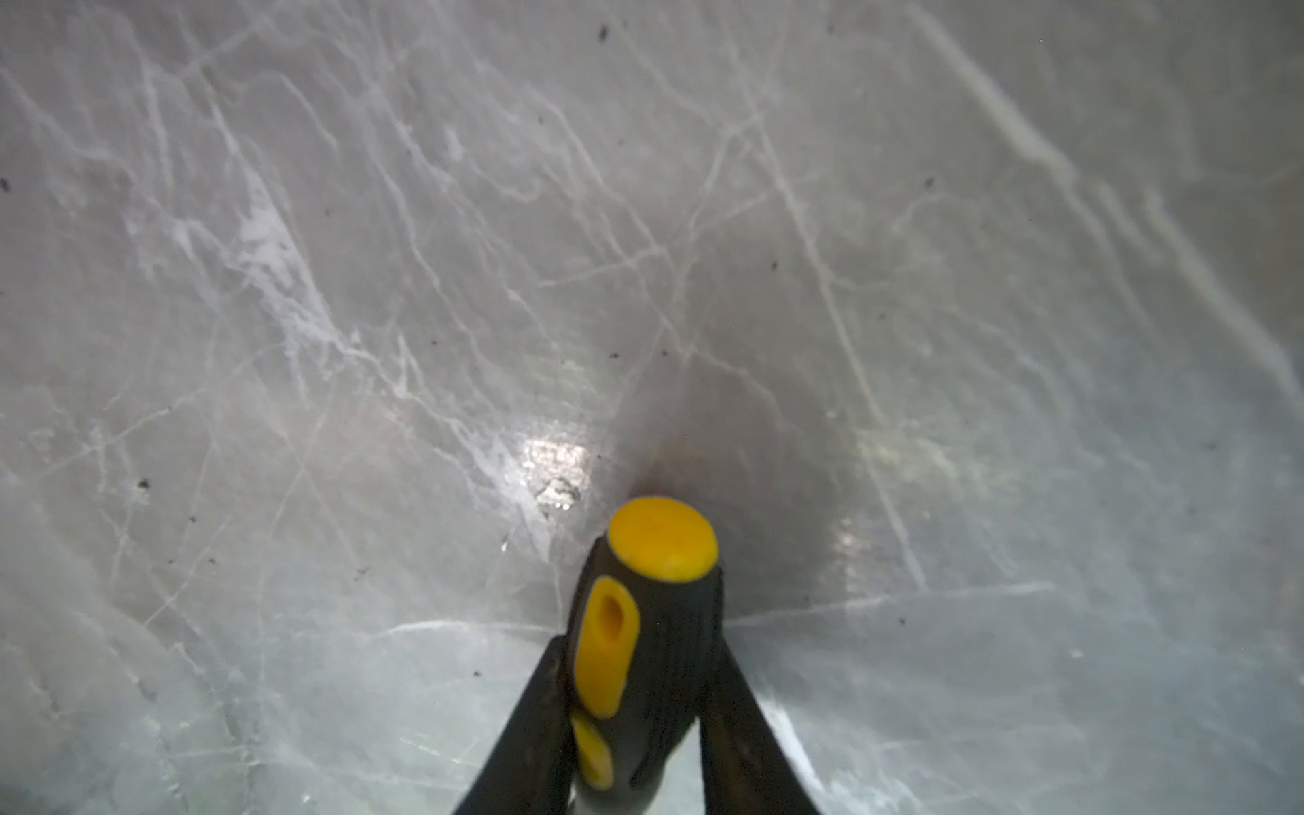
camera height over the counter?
7.9 cm.
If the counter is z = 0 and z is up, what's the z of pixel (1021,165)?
0.0 cm.
